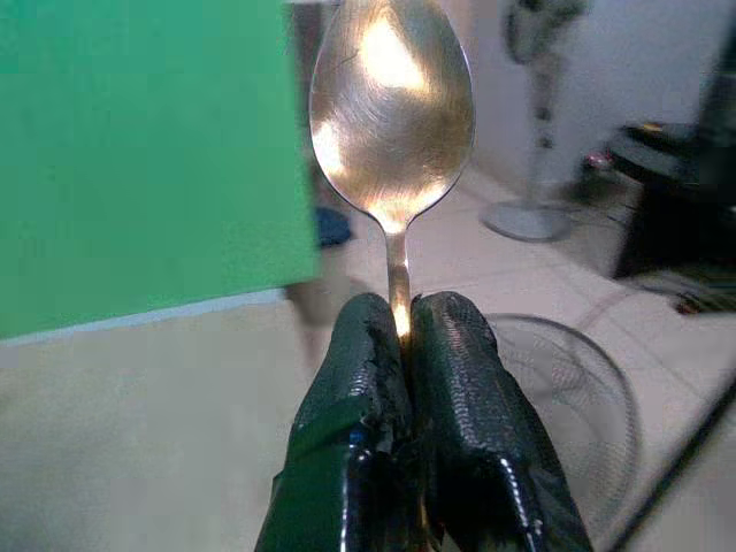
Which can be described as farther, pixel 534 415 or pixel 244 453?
pixel 244 453

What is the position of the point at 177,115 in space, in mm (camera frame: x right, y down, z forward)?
(-129, -106, 314)

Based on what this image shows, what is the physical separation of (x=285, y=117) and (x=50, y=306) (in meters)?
0.237

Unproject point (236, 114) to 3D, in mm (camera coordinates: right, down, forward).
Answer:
(-91, -110, 324)

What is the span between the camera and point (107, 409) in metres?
0.327

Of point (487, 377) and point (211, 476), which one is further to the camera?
point (211, 476)

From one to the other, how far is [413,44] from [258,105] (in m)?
0.234

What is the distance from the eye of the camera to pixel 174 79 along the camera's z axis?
0.993ft

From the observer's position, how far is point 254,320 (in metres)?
0.401

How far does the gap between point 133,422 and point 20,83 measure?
8.92 inches

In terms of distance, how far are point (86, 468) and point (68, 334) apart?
0.450 feet

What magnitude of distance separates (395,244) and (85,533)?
10.03 inches

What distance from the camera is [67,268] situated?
0.351 m

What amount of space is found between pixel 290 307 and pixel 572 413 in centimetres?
66.1

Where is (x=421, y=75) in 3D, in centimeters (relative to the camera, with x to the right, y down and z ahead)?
(1.3, -4.9, 11.6)

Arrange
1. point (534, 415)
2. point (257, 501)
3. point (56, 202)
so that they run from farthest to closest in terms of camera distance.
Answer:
point (56, 202), point (257, 501), point (534, 415)

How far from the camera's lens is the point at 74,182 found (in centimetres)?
32.1

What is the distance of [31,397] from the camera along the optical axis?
1.126 feet

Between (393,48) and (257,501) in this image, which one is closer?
(393,48)

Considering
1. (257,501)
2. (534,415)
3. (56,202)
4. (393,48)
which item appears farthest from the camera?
(56,202)

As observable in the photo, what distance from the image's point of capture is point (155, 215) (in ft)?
1.138

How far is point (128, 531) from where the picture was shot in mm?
251

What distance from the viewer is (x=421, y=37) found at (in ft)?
0.377
